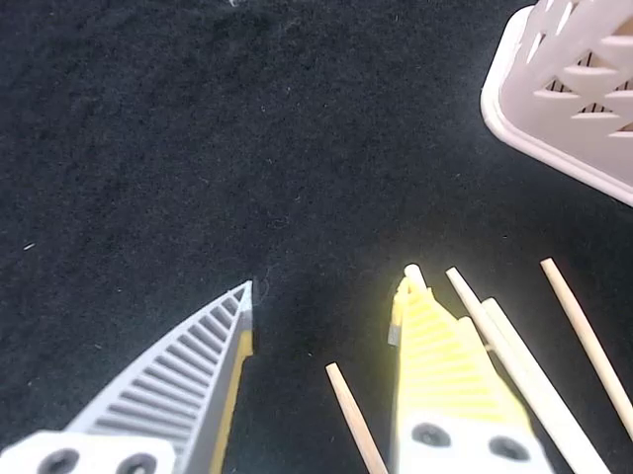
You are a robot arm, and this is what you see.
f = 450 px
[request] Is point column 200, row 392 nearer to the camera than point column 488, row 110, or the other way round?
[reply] point column 200, row 392
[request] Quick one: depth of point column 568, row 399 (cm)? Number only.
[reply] 16.6
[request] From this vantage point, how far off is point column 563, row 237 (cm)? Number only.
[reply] 18.1
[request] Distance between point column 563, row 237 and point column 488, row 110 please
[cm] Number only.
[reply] 6.0
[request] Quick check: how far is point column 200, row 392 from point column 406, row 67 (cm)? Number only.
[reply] 15.5
